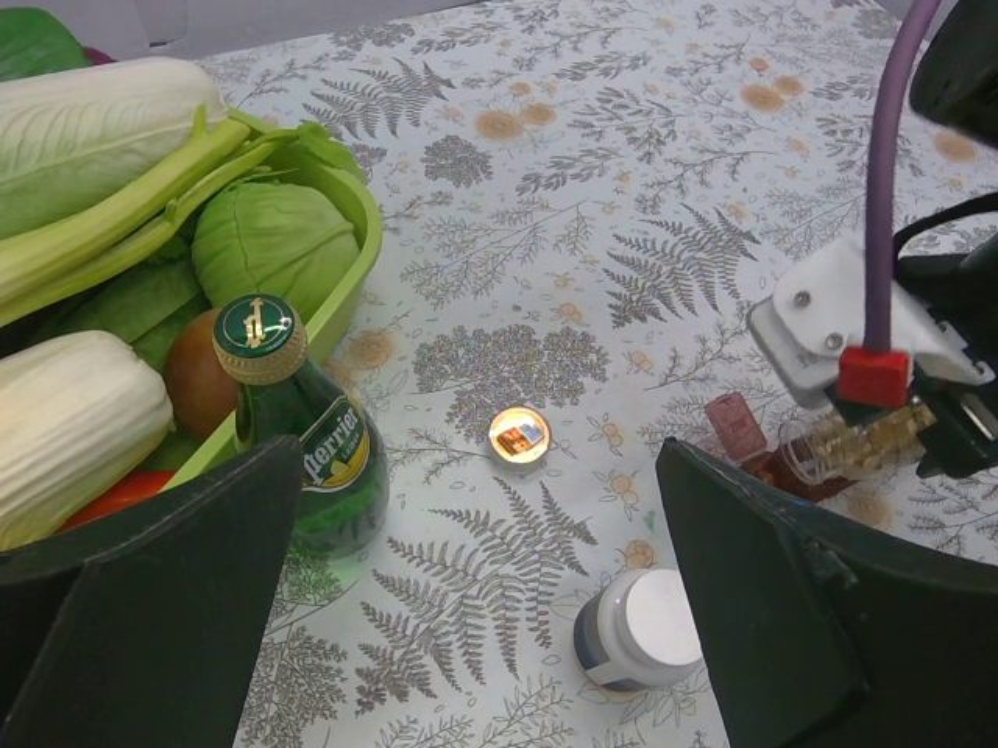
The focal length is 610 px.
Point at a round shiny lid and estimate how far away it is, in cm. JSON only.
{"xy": [261, 342], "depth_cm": 18.9}
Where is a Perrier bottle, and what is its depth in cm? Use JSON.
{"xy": [289, 396], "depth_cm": 21.5}
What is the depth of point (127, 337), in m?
0.337
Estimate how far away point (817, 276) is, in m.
0.219
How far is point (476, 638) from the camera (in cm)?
32.4
